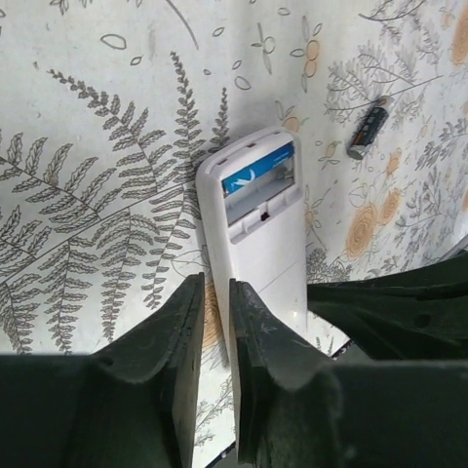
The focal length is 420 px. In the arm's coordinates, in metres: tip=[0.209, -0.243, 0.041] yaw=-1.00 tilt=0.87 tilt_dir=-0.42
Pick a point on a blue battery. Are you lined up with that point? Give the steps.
Blue battery: at (281, 155)
Going straight down, the gripper lands at: (160, 259)
Offset right in the image ≈ 0.056 m
Offset up in the image ≈ 0.035 m
Image right, in the arm's axes = (cos(yaw), sin(yaw)) = (cos(-1.00), sin(-1.00)) = (0.540, -0.841)
Image up, in the arm's axes = (-sin(yaw), cos(yaw)) = (0.841, 0.540)
Move = offset right × image right + offset up × image up = 0.056 × (0.540, -0.841) + 0.035 × (0.841, 0.540) = (0.060, -0.028) m
New position = tip + move = (0.209, -0.243) + (0.060, -0.028) = (0.269, -0.271) m
Length of the move = √(0.060² + (-0.028)²) = 0.066 m
Lined up (within 0.02 m)? 0.066 ≥ 0.02, so no
